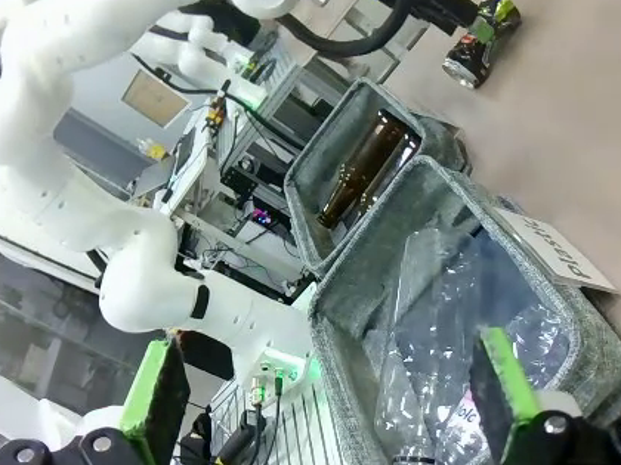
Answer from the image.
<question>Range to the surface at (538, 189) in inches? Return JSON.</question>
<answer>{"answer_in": 19.9}</answer>
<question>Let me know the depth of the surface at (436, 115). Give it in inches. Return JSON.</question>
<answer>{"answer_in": 29.3}</answer>
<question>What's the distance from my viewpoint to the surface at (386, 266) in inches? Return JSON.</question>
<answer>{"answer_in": 22.7}</answer>
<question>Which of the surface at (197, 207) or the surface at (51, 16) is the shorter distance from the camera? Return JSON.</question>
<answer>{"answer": "surface at (51, 16)"}</answer>
